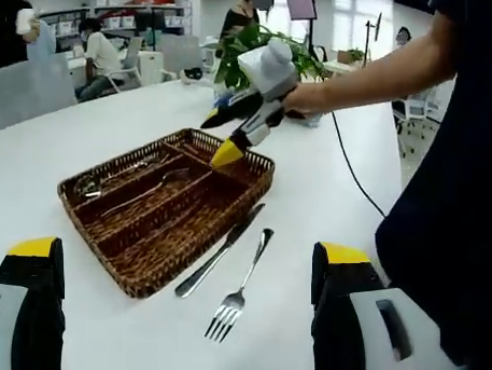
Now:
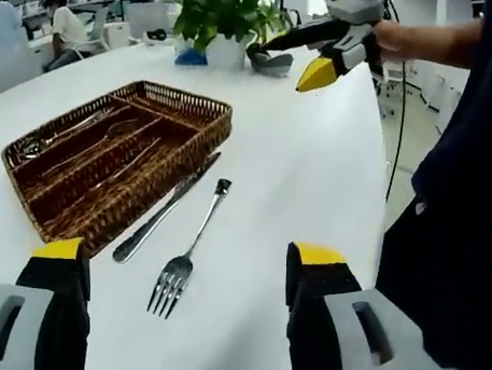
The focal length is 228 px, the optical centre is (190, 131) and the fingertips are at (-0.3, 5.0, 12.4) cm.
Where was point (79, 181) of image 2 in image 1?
[142, 225]
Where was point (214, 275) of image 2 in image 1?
[261, 307]
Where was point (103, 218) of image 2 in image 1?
[173, 262]
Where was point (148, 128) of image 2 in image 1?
[202, 180]
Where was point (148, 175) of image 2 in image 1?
[210, 226]
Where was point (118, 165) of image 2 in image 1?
[175, 212]
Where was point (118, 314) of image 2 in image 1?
[179, 339]
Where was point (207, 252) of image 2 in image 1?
[256, 289]
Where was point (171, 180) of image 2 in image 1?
[224, 229]
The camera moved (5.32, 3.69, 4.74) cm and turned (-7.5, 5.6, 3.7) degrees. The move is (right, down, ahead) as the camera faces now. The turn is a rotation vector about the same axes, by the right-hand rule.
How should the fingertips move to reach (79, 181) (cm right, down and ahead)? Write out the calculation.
Same point in image 1: (142, 225)
Lens distortion: too large to triangulate
Depth: about 27.0 cm
Right of the camera: about -14.7 cm
Down from the camera: about 6.6 cm
From the fingertips = (right, down, depth) - fingertips = (-14.7, 6.6, 27.0) - (-0.3, 5.0, 12.4) = (-14.4, 1.6, 14.6) cm
Between the fingers? no
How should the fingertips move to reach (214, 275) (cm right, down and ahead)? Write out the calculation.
Same point in image 1: (261, 307)
Lens distortion: too large to triangulate
Depth: about 19.6 cm
Right of the camera: about 2.4 cm
Down from the camera: about 14.4 cm
From the fingertips = (right, down, depth) - fingertips = (2.4, 14.4, 19.6) - (-0.3, 5.0, 12.4) = (2.7, 9.4, 7.2) cm
Between the fingers? no
